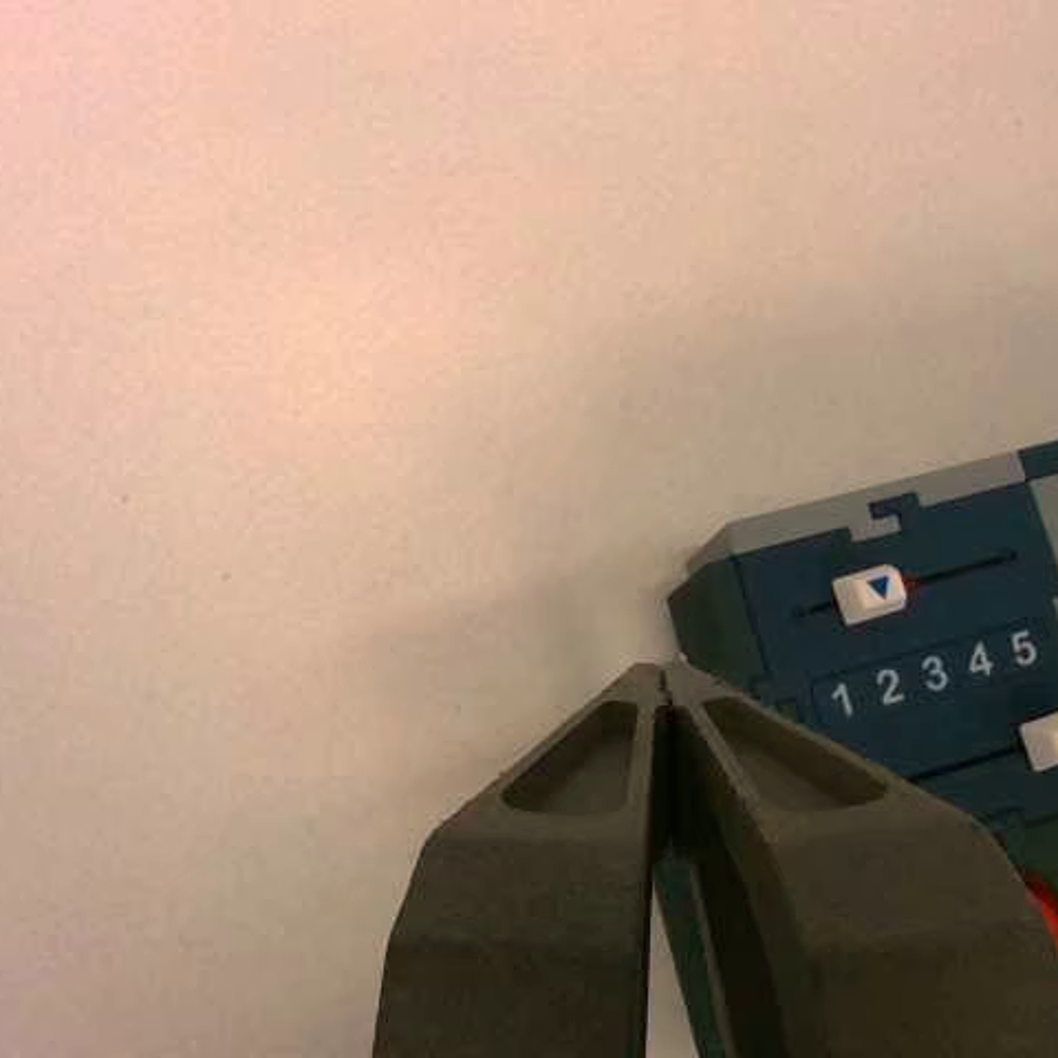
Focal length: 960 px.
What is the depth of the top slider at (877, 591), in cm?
27.6
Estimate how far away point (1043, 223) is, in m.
0.420
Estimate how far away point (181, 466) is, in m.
0.367
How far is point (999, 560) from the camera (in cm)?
29.6
